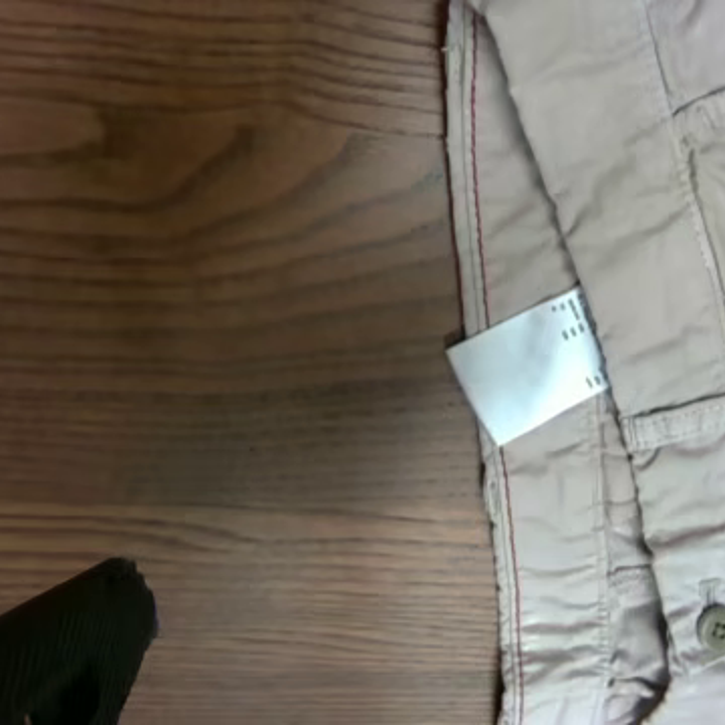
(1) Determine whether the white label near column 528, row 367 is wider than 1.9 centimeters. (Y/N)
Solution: Y
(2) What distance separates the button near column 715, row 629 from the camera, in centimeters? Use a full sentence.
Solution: The distance from the camera to the button near column 715, row 629 is 25.9 centimeters.
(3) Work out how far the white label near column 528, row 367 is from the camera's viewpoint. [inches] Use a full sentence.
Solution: The white label near column 528, row 367 has a depth from the camera of 8.3 inches.
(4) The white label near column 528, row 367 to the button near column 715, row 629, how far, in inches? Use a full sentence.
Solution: A string stretched from the white label near column 528, row 367 to the button near column 715, row 629 would measure 5.5 inches.
